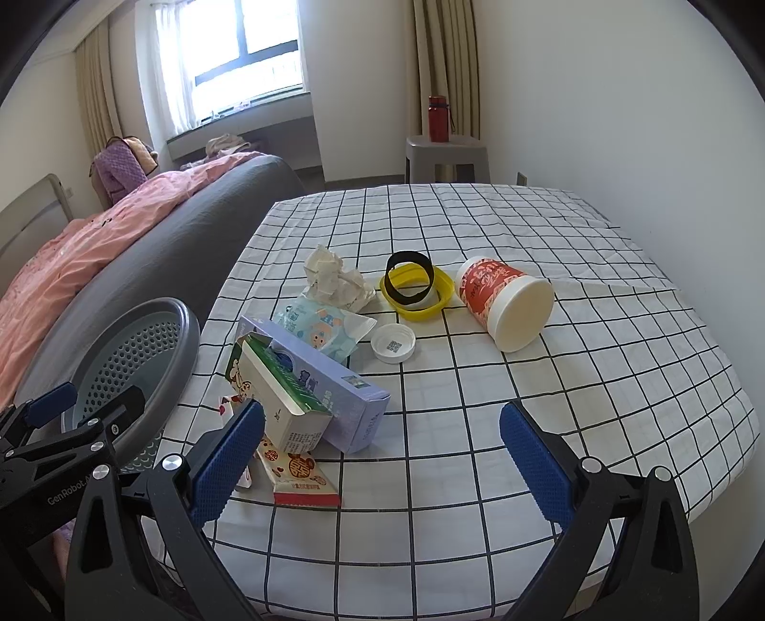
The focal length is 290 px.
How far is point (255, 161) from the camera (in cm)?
95.5
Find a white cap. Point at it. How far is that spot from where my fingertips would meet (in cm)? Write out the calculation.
Where the fingertips would meet: pixel (385, 400), depth ≈ 12.9 cm
White cap: pixel (391, 339), depth ≈ 27.5 cm
Ahead = object depth - fingertip depth = 27.5 - 12.9 = 14.6 cm
Right of the fingertips ≈ 0.7 cm
Down from the fingertips ≈ -1.8 cm
Straight-line distance = √(ahead² + right² + down²) = √(14.6² + 0.7² + (-1.8)²) = 14.7 cm
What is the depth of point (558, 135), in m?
0.708
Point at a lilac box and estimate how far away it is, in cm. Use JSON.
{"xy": [357, 404], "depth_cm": 17.5}
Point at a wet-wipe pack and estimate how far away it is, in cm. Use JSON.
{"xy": [333, 330], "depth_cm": 24.9}
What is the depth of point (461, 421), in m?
0.208
